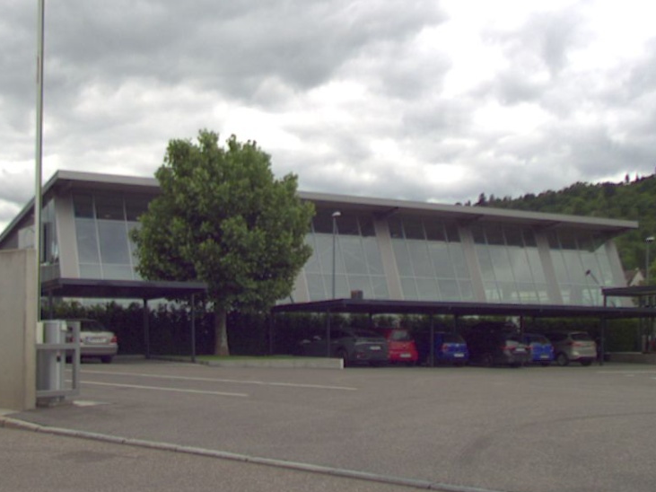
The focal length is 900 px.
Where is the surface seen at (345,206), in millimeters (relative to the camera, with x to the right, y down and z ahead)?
(1046, -2515, 59256)

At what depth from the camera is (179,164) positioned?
34.4 m

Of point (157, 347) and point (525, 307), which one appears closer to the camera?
point (157, 347)

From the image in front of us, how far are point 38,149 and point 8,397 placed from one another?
3348 mm

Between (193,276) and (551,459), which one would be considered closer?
(551,459)

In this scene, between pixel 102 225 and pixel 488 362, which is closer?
pixel 488 362

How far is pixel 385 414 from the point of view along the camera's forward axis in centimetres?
1237

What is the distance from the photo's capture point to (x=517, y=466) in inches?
319

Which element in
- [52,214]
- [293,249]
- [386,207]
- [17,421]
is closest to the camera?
[17,421]

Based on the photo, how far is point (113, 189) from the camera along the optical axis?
51036 mm

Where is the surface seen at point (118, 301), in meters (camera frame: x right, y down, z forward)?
(-7.96, 2.00, 33.27)

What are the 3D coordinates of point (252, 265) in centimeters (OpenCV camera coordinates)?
(-290, 71, 3392)

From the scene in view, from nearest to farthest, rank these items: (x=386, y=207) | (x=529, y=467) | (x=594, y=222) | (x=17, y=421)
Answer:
(x=529, y=467), (x=17, y=421), (x=386, y=207), (x=594, y=222)

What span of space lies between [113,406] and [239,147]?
979 inches

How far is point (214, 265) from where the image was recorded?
3273cm

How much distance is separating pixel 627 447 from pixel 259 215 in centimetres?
2656

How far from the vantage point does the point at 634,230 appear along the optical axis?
7337 centimetres

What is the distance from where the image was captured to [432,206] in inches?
2439

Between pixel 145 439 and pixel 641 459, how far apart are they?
4985 millimetres

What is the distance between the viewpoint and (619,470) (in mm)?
7901

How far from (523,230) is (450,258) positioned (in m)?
8.33

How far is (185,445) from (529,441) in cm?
363

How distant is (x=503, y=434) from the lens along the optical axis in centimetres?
1004
